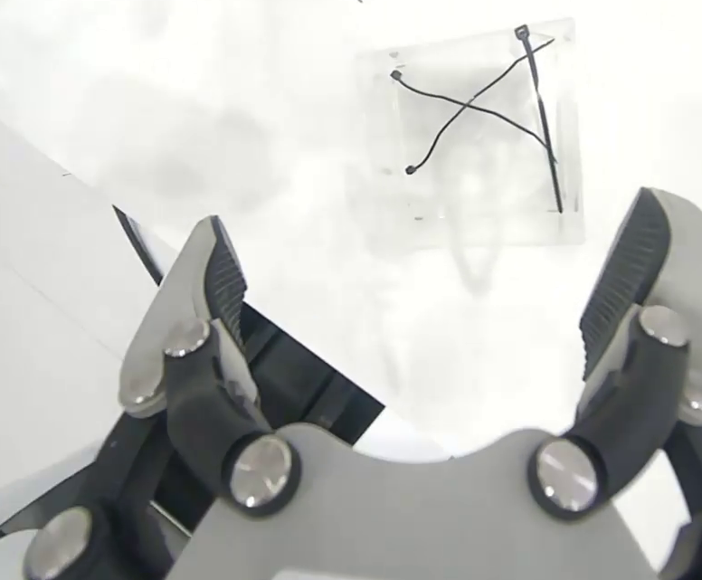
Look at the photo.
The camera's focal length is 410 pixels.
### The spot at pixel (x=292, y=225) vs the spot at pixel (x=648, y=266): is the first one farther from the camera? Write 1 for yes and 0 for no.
1

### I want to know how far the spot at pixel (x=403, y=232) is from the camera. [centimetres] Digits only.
23.4

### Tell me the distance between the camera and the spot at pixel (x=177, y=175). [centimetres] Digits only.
27.7

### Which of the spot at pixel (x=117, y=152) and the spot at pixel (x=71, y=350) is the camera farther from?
spot at pixel (x=71, y=350)

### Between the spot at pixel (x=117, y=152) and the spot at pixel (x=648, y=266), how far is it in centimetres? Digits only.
31.7

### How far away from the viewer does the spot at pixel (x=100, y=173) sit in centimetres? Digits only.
30.0

